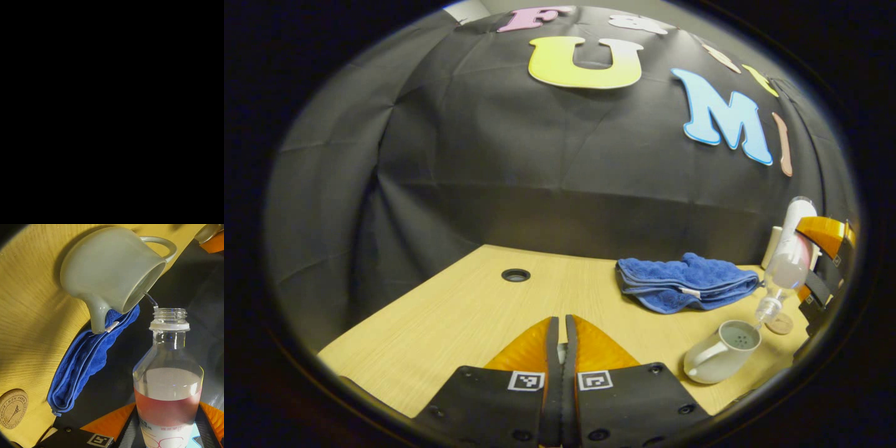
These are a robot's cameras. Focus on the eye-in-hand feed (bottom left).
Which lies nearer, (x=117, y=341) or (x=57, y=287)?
(x=57, y=287)

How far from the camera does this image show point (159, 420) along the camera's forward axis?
8.5cm

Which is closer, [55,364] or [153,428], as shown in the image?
[153,428]

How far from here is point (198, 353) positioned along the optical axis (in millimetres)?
443

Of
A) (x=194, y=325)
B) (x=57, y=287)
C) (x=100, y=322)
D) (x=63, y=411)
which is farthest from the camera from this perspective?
(x=194, y=325)

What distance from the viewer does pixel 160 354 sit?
0.095 m

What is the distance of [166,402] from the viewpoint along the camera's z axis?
0.079 meters

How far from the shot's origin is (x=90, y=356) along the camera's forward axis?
24.6 cm

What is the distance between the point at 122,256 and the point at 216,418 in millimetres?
152

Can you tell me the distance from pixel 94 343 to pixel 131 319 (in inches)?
4.32

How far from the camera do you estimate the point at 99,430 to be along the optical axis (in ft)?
0.275

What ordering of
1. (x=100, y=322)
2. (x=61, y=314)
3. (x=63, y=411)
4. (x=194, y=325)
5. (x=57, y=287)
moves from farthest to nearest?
(x=194, y=325) > (x=63, y=411) > (x=61, y=314) > (x=57, y=287) > (x=100, y=322)

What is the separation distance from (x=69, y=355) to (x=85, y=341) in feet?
0.132

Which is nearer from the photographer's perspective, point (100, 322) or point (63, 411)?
point (100, 322)

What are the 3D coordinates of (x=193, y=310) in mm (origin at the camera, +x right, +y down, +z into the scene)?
(321, -124, 485)

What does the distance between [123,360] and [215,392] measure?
1.328ft

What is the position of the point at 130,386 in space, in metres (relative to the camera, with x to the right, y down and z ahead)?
(0.051, 0.186, 0.430)

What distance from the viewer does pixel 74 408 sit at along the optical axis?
1.421 ft

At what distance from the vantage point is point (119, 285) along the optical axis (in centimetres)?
8.2

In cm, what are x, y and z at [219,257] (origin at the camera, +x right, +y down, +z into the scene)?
(57.1, -58.0, 52.9)

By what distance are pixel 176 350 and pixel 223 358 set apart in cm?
53.9

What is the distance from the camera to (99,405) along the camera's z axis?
425mm

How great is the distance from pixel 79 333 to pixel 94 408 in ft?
1.120
